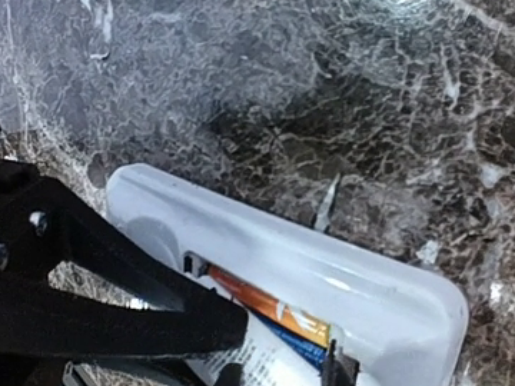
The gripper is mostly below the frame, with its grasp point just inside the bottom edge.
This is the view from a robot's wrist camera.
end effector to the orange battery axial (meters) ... 0.02
